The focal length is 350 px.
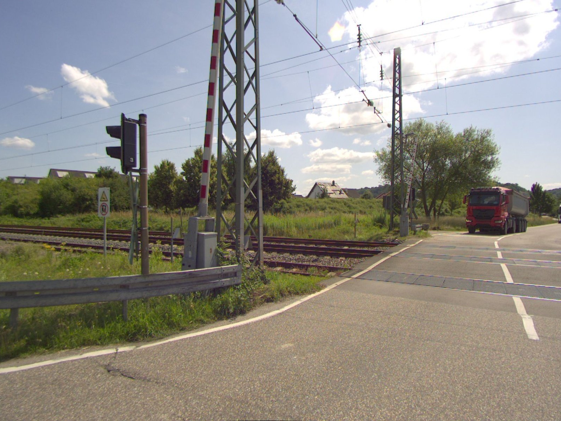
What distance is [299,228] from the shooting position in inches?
962

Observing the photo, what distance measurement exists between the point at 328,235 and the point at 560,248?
10.9m

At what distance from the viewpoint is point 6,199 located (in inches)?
2257

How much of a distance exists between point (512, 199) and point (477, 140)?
535 inches

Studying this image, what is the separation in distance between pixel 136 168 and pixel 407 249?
1150 cm

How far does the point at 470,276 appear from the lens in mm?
8808

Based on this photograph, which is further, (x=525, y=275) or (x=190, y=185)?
(x=190, y=185)

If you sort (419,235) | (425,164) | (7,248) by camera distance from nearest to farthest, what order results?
(7,248)
(419,235)
(425,164)

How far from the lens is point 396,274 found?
8960 millimetres

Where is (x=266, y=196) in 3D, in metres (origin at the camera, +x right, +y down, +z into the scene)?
(-1.85, -1.71, 45.34)

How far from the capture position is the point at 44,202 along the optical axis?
151 feet

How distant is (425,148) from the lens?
4104 centimetres

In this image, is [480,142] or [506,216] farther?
[480,142]

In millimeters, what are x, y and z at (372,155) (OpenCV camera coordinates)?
(12109, -6906, 46268)

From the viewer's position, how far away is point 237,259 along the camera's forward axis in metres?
6.22

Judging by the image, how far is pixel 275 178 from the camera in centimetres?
4582

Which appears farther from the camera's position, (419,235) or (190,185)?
(190,185)

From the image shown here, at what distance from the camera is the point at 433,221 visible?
35.5 metres

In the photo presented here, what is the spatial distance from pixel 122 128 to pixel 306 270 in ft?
20.6

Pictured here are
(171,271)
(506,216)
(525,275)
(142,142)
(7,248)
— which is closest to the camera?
(142,142)

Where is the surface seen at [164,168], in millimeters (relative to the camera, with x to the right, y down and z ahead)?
(-16064, -5530, 47193)

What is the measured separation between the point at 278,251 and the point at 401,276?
6.82m

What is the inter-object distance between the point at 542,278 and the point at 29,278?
11625mm
